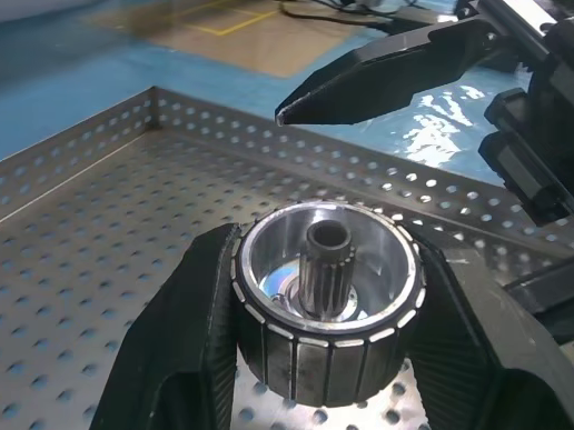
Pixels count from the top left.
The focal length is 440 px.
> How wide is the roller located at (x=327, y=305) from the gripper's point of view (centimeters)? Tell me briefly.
Edge to edge, the roller located at (x=327, y=305) spans 3.2 cm.
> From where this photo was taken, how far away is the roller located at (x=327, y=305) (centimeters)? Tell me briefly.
The distance from the camera to the roller located at (x=327, y=305) is 8.3 cm.
